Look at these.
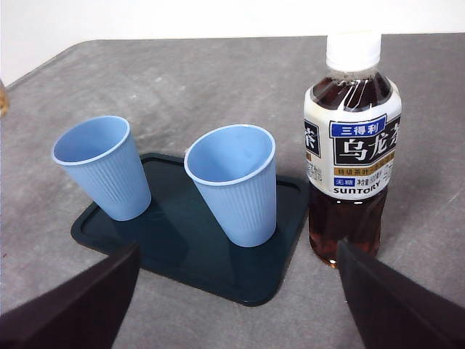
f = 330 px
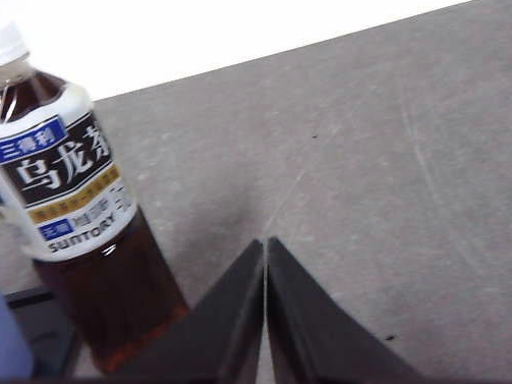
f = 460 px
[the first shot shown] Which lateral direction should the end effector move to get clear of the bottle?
Left.

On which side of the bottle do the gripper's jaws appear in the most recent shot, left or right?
Right.

